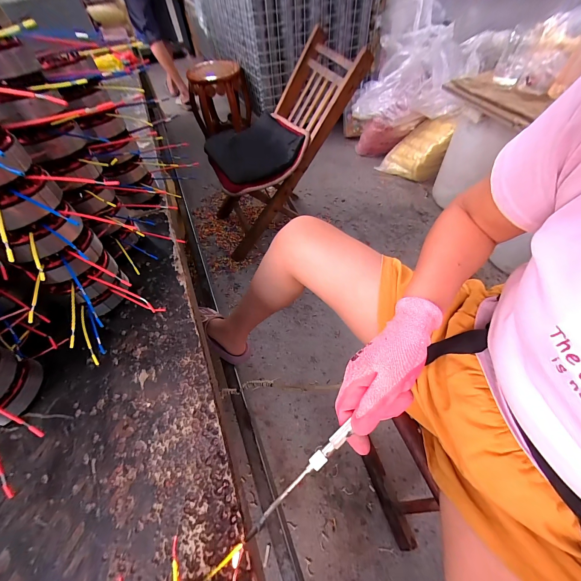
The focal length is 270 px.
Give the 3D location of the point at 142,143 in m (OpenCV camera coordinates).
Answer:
(-0.394, -0.392, 0.710)

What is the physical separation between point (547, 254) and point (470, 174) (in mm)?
1173

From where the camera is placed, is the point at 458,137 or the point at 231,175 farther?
the point at 458,137

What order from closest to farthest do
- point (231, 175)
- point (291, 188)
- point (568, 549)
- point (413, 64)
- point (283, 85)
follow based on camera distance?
point (568, 549) → point (231, 175) → point (291, 188) → point (413, 64) → point (283, 85)

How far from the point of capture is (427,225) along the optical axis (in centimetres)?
120.3

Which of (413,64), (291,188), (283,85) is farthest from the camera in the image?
(283,85)

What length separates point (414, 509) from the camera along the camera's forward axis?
0.614 meters

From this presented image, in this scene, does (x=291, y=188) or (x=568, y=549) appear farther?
(x=291, y=188)

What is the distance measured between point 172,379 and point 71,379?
134mm

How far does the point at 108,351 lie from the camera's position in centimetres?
36.2

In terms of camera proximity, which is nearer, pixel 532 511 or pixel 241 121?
pixel 532 511

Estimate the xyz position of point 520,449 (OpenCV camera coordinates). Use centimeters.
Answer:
(23.6, 16.3, 27.3)

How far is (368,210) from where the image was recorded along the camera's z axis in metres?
1.276

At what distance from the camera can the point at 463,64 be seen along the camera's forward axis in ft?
3.795

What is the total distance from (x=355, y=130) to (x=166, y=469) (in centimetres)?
176.8

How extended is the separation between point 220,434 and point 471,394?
0.285 m

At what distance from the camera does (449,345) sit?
33.9 centimetres

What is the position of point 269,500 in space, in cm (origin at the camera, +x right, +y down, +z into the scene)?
(-4.6, 45.1, 57.4)

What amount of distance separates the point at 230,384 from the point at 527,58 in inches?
53.43

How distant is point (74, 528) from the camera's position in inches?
10.04

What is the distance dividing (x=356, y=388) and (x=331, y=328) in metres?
0.715

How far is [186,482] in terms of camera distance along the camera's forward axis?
271 millimetres

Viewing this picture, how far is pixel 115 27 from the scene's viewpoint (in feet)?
4.825
